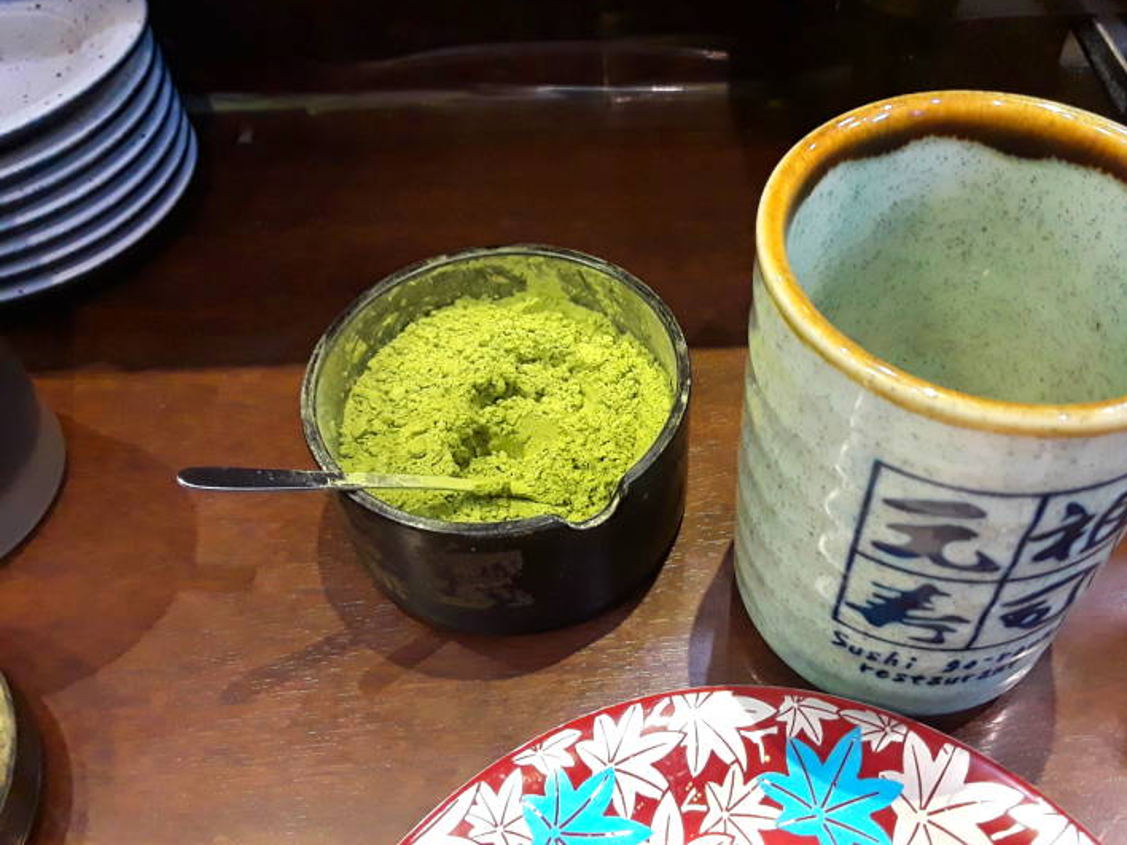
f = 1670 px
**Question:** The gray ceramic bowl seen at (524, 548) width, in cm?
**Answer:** The gray ceramic bowl seen at (524, 548): about 7.1 cm.

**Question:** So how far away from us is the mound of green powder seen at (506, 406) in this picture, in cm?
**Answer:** Approximately 32.4 cm.

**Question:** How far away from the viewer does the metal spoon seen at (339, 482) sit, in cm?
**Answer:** Estimated at 29.2 cm.

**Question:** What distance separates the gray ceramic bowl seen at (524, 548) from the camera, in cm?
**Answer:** About 29.1 cm from the camera.

